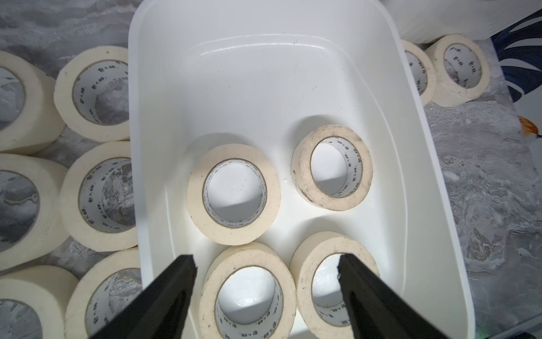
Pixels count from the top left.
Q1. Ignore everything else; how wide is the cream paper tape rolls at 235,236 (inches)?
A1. The cream paper tape rolls at 235,236: about 4.5 in.

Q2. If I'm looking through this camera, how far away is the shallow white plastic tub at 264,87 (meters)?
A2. It's about 0.301 m away.

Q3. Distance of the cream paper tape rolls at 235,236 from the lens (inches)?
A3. About 9.0 in.

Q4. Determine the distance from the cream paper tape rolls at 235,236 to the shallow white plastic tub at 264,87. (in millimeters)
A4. Roughly 209 mm in a straight line.

